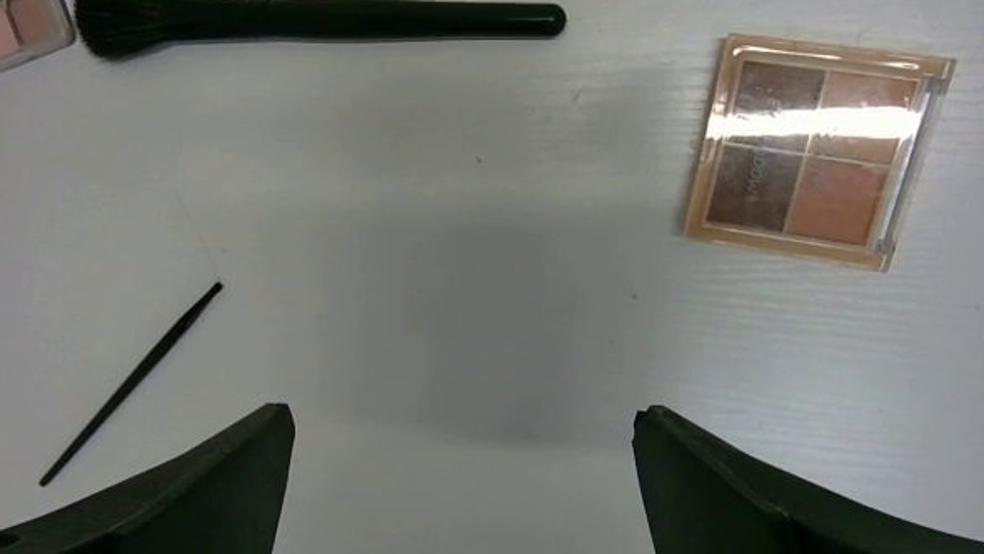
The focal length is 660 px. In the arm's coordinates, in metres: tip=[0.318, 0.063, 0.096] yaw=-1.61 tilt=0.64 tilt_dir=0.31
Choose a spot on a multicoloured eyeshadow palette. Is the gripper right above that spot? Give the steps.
Multicoloured eyeshadow palette: at (819, 129)
Spot straight below the gripper: (536, 303)
Offset right in the image: about 0.094 m
Offset up in the image: about 0.065 m
Image right, in the arm's axes = (cos(yaw), sin(yaw)) = (cos(-1.61), sin(-1.61)) = (-0.039, -0.999)
Image up, in the arm's axes = (-sin(yaw), cos(yaw)) = (0.999, -0.039)
Move = offset right * image right + offset up * image up = 0.094 * (-0.039, -0.999) + 0.065 * (0.999, -0.039) = (0.061, -0.096) m
New position = tip + move = (0.318, 0.063) + (0.061, -0.096) = (0.379, -0.033) m
Distance to move = sqrt(0.061^2 + (-0.096)^2) = 0.114 m
Lined up (within 0.02 m)? 0.114 >= 0.02, so no
